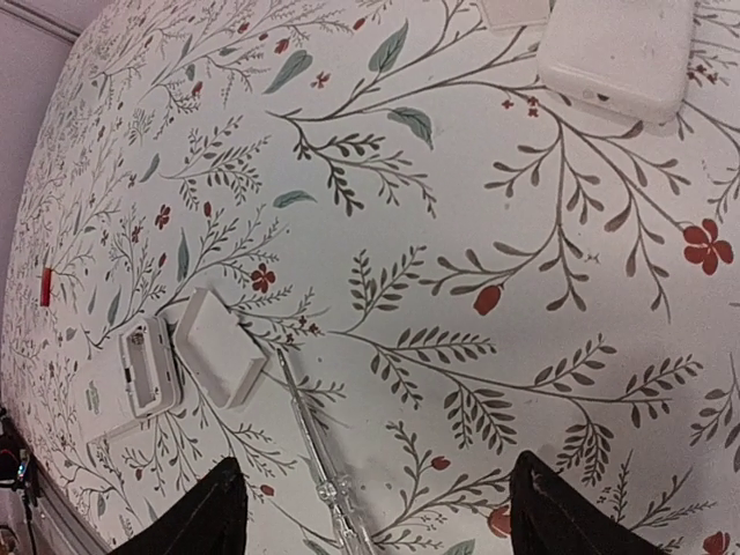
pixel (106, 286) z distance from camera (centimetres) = 25.6
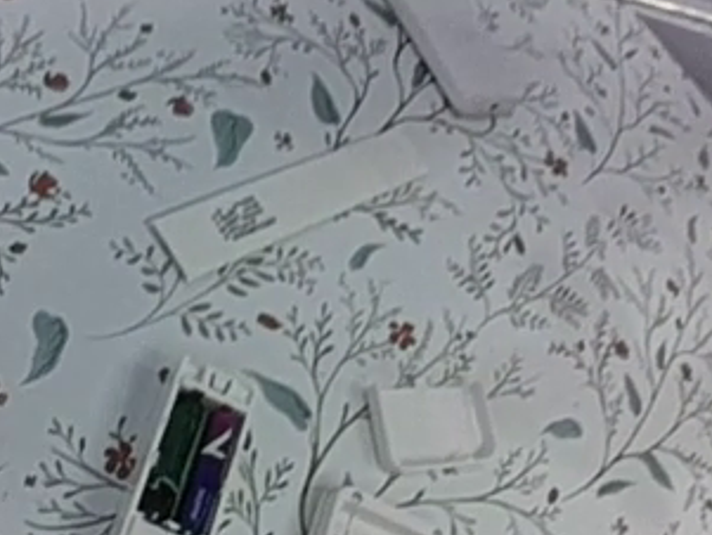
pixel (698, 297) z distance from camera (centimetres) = 48.2
